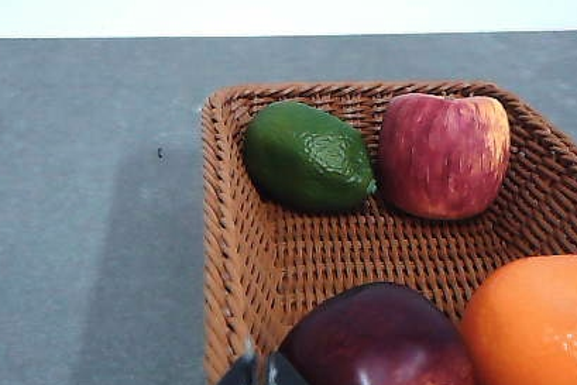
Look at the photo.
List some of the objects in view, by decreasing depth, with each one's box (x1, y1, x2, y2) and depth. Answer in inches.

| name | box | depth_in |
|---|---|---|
| green avocado | [244, 100, 377, 213] | 13.8 |
| red apple | [378, 93, 511, 220] | 13.1 |

